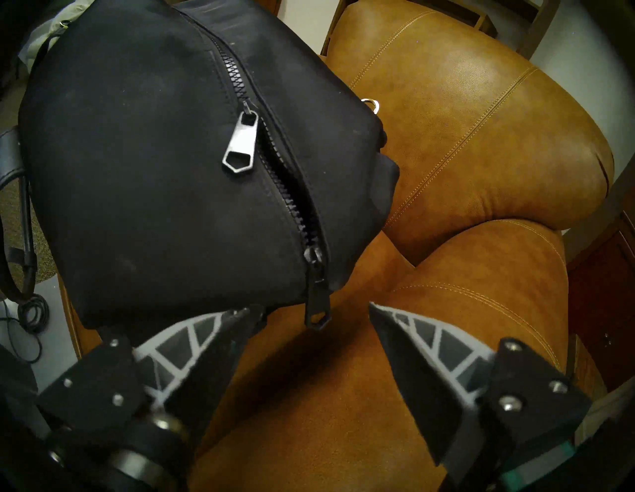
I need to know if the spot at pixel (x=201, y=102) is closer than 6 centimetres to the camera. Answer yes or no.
no

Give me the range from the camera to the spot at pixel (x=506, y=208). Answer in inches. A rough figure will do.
Approximately 17 inches.

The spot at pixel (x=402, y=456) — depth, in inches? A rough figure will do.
It's about 5 inches away.

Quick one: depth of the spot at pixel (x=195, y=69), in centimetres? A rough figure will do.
About 12 centimetres from the camera.

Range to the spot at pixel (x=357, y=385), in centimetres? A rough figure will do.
The depth is 17 centimetres.

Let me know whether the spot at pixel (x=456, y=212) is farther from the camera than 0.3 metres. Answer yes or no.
yes

